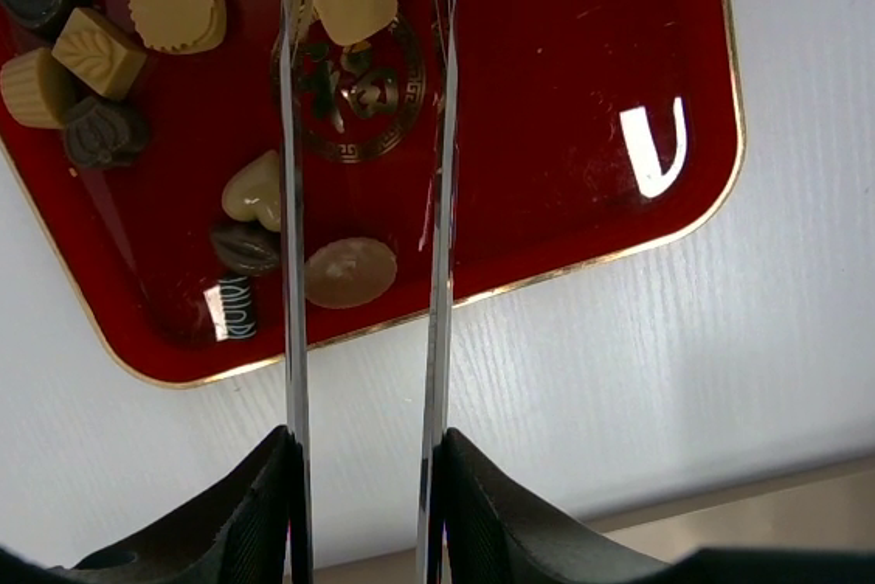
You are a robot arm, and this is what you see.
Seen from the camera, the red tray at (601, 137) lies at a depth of 21.6 centimeters.
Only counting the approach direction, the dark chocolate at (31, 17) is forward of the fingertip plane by 13.6 centimeters.
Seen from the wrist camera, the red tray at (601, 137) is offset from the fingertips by 8.3 centimeters right.
